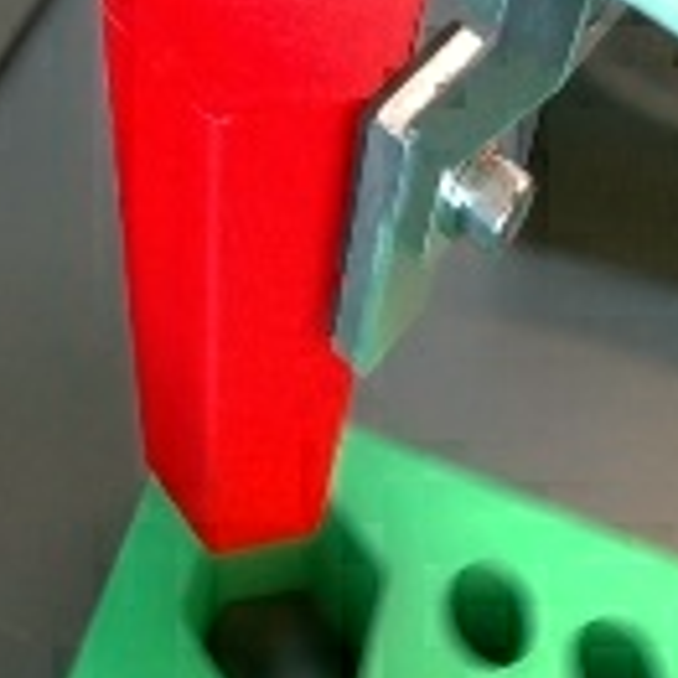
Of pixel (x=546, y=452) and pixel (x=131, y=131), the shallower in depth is pixel (x=131, y=131).
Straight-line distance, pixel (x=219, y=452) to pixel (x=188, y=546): six centimetres.
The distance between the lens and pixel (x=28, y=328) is thirty centimetres.
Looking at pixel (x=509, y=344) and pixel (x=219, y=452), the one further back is pixel (x=509, y=344).
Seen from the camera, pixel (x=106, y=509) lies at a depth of twenty-seven centimetres.
